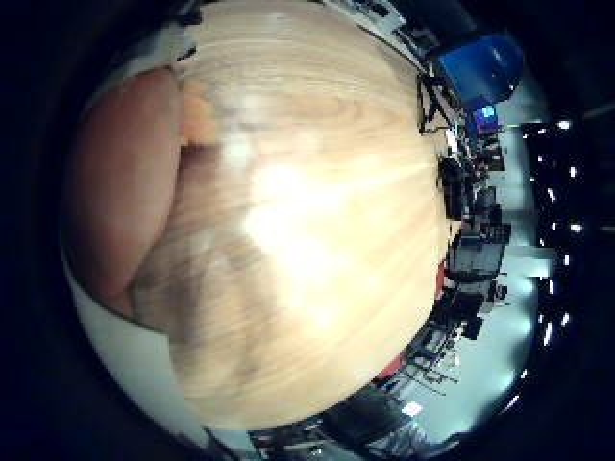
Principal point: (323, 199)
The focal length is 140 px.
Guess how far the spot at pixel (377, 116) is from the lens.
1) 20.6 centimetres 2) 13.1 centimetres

2

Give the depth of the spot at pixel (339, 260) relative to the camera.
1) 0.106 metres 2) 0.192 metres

1

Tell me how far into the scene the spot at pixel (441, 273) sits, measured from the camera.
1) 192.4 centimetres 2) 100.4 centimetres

2

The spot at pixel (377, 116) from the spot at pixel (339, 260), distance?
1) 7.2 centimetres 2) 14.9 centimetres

2

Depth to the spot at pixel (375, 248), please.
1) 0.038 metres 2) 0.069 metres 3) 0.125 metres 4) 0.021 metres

3

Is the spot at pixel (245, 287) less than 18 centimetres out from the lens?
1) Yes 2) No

1

